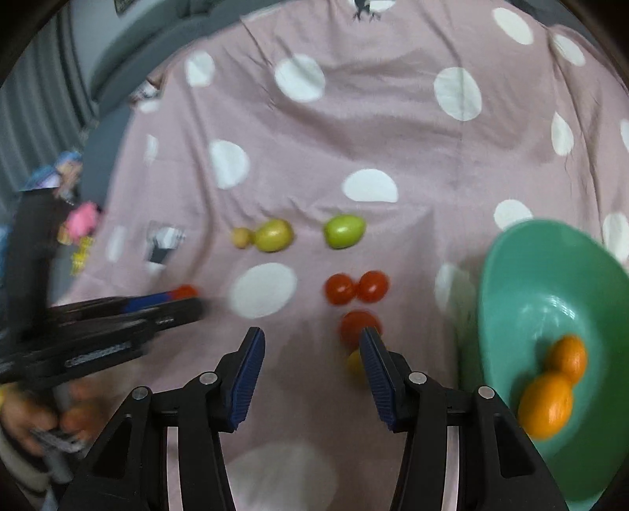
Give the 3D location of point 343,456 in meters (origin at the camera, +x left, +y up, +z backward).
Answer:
(-0.018, -0.112, -0.112)

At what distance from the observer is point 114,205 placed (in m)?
0.35

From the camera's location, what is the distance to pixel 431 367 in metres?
0.13

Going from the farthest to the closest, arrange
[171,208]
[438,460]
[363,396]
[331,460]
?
[171,208] → [363,396] → [331,460] → [438,460]

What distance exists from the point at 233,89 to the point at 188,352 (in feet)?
1.15

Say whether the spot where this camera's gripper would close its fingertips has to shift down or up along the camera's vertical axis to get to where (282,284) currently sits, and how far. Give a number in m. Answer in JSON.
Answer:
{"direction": "up", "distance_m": 0.021}

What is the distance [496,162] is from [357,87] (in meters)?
0.21

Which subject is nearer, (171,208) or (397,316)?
(397,316)

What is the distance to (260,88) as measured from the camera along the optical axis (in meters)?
0.26

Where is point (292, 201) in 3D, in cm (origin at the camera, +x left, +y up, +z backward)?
(2.4, 7.8, -27.4)

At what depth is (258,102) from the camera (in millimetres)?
276

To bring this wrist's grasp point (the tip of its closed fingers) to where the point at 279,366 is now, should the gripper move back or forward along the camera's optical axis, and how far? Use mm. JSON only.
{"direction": "forward", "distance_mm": 48}

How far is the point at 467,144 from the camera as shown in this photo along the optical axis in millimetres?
233

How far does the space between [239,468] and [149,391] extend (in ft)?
0.30

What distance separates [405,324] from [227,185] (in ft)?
0.87

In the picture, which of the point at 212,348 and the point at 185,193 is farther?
the point at 185,193

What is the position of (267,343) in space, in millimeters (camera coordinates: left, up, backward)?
(38, -63, -194)

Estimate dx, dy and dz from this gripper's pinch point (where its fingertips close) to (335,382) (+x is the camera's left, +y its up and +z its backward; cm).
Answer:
(-1.5, -4.4, -2.9)

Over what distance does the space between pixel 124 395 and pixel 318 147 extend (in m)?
0.36

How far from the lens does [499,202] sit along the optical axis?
0.25 metres

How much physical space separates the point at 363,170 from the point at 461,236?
0.15 meters

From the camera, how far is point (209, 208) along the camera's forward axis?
11.58 inches

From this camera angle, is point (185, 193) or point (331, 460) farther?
point (185, 193)

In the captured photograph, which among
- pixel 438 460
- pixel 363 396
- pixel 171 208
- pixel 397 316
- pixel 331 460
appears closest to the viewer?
pixel 438 460

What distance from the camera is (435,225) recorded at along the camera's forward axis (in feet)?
0.68

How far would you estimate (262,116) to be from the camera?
0.29 m

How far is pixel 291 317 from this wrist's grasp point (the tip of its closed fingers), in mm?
83
